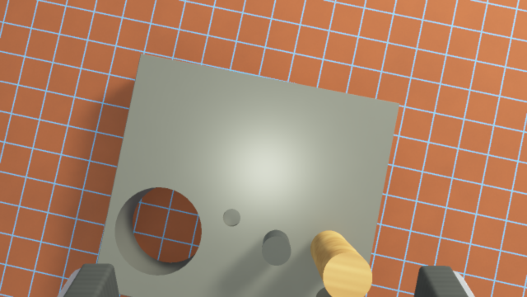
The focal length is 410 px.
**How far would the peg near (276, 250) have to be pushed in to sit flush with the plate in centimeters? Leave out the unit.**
2

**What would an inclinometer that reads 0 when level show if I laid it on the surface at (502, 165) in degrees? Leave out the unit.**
0

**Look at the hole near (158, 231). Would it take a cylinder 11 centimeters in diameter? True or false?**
false

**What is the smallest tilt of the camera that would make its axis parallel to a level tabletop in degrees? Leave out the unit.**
88

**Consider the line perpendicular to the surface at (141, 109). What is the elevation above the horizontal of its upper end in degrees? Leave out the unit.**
90

